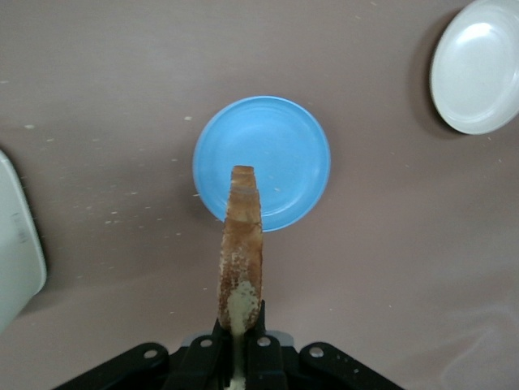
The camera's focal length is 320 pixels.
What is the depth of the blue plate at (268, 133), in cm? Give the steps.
True span ≈ 20.1 cm
Opposite edges: (196, 145), (327, 177)
Span in pixels = sqrt((327 - 196)^2 + (177 - 145)^2) = 135 px
Depth = focal length * true span / span in pixels = 320 * 20.1 / 135 = 47.6 cm
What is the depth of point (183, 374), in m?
0.092
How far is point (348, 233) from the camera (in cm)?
54.6
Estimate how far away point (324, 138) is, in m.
0.464
